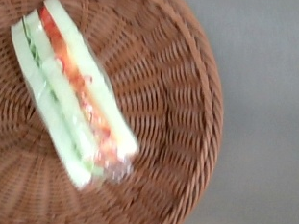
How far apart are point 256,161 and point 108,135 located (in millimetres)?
211

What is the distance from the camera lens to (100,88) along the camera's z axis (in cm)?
24.8

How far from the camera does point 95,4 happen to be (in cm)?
31.6

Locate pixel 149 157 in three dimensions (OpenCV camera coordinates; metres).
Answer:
(-0.001, 0.043, 0.355)

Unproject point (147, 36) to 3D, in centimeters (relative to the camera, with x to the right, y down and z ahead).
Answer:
(-0.2, -6.5, 32.5)

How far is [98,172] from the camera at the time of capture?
23.0 centimetres

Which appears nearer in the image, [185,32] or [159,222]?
[185,32]

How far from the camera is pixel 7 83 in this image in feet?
1.032

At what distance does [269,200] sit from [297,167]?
0.146 ft

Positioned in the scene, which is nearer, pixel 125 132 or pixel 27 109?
pixel 125 132

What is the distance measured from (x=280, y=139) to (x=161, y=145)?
0.126 m

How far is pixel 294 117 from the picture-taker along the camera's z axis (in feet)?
1.278

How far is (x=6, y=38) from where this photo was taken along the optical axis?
30.8 centimetres

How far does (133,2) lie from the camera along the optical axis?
11.75 inches

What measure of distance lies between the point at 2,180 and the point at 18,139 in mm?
44

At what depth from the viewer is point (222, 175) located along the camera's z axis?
390 mm

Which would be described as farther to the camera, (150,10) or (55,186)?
(55,186)
